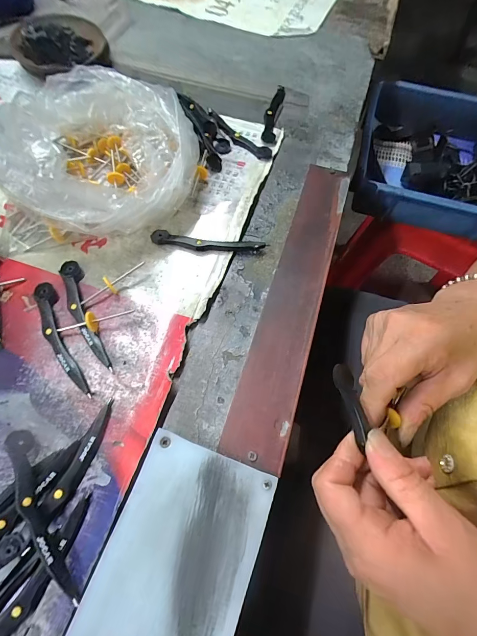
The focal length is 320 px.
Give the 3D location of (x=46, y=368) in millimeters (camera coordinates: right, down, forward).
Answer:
(-158, 41, 265)

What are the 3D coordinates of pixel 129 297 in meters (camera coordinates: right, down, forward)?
(-0.100, -0.019, 0.296)

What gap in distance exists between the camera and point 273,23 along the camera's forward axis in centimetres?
52.3

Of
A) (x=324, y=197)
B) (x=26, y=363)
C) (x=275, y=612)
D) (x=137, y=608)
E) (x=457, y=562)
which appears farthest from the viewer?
(x=275, y=612)

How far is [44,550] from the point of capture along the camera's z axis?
0.202 meters

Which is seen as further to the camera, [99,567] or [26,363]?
[26,363]

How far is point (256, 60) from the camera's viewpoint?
44.9 cm

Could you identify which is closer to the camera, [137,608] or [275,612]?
[137,608]

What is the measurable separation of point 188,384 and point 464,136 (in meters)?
0.732

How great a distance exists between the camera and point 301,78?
0.435 meters

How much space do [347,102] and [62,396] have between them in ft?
1.555

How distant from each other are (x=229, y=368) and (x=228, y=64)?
1.453 ft

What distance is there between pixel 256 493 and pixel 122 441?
0.107 metres

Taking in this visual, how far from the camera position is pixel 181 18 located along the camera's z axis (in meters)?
0.505

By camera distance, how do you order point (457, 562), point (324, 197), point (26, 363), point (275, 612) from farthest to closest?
1. point (275, 612)
2. point (324, 197)
3. point (26, 363)
4. point (457, 562)

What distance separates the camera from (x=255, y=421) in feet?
0.833

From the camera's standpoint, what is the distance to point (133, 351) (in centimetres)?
27.4

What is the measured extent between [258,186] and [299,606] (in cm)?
54.3

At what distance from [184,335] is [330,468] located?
0.152m

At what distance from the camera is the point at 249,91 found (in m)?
0.426

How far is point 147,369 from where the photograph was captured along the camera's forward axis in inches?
10.57

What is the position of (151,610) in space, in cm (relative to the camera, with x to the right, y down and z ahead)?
(-5.3, 17.9, 19.7)

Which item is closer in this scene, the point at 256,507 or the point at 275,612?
the point at 256,507
